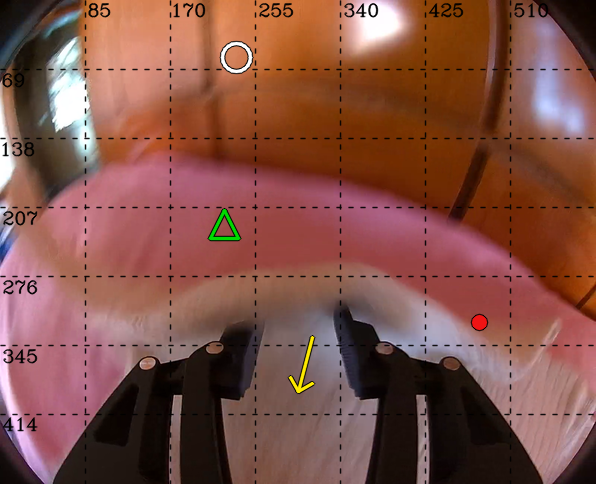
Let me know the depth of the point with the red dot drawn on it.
16 cm
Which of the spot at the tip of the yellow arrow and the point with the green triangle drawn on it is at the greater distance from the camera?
the point with the green triangle drawn on it
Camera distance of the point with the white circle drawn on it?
22 cm
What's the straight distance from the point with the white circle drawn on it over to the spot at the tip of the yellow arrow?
36 cm
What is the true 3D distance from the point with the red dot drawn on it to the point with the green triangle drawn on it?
29 cm
